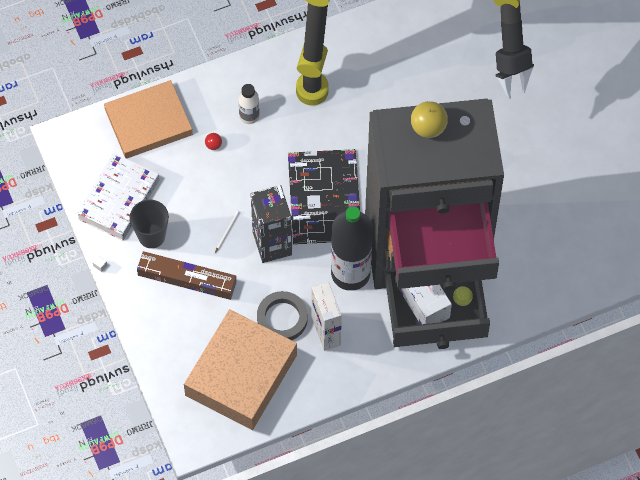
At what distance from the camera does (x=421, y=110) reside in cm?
504.5

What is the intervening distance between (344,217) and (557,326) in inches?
22.33

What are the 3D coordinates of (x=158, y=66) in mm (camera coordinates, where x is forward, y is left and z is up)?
(6561, 428, 459)

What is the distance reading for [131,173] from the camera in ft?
18.359

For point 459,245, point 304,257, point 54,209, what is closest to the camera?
point 459,245

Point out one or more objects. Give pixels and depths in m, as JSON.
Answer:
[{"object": "bottle", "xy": [351, 249], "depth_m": 5.313}, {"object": "book", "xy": [321, 192], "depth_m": 5.605}]

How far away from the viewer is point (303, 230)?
18.258 ft

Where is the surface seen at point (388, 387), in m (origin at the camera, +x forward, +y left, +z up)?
(5.417, -0.150, -0.322)

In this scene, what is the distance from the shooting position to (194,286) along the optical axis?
5491 mm

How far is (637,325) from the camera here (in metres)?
5.289

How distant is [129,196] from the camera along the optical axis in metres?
5.572

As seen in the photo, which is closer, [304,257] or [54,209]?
[304,257]

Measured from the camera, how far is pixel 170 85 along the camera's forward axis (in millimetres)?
5694

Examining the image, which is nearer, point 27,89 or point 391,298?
point 391,298

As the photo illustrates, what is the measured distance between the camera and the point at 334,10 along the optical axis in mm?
6634

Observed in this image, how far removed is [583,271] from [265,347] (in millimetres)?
742

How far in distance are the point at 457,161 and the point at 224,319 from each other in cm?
68.1

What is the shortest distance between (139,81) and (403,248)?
1549mm
